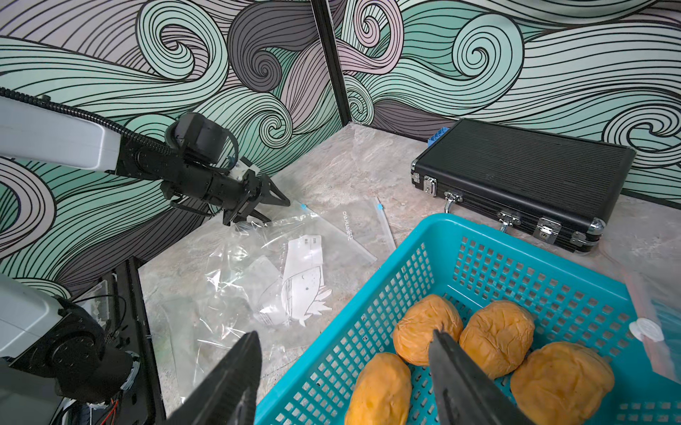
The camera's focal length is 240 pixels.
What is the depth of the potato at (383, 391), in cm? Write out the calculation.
Actual span ≈ 5.9 cm
Edge pixels: (355, 387), (410, 395)
Span in pixels = √((410 − 355)² + (395 − 387)²) = 56 px
Distance from the camera = focal length × actual span ÷ span in pixels = 240 × 5.9 ÷ 56 = 25.3 cm
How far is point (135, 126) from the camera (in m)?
0.520
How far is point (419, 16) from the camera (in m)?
0.529
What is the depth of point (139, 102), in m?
0.510
